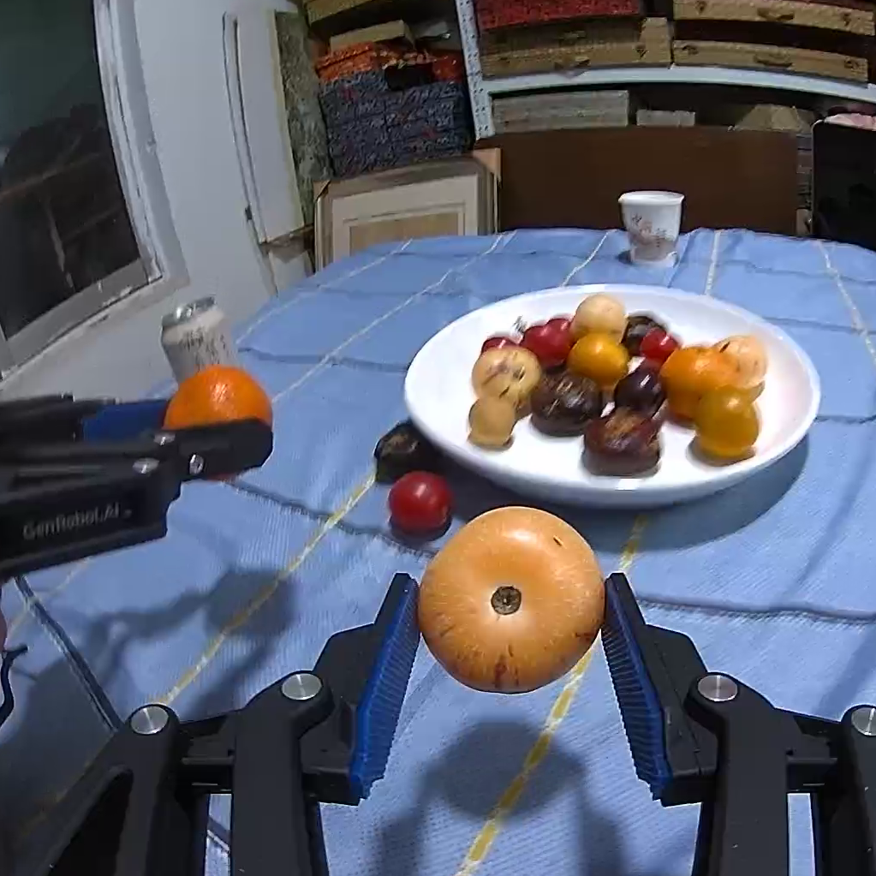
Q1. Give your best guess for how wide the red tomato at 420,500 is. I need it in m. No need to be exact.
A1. Approximately 0.03 m

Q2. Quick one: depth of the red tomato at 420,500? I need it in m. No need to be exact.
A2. Approximately 0.25 m

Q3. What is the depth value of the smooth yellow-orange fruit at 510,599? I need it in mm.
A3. Approximately 110 mm

